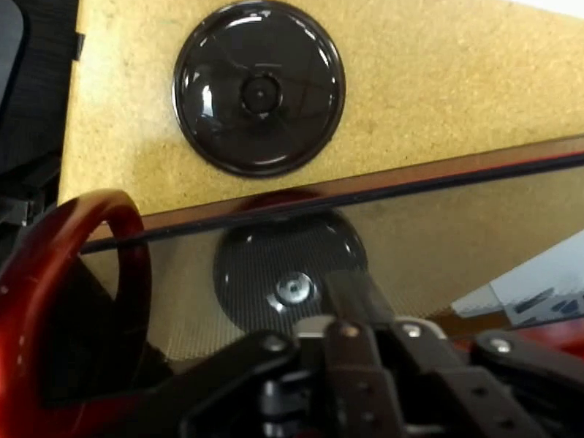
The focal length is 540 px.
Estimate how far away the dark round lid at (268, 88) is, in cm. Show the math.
Real size ≈ 12.2 cm
Endpoints: (173, 88), (344, 88)
Apparent size = 344 − 173 = 171 px
Depth = focal length × real size / apparent size = 540 × 12.2 / 171 = 38.5 cm
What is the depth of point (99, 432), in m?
0.093
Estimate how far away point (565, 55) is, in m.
0.393
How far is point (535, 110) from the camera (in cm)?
40.3
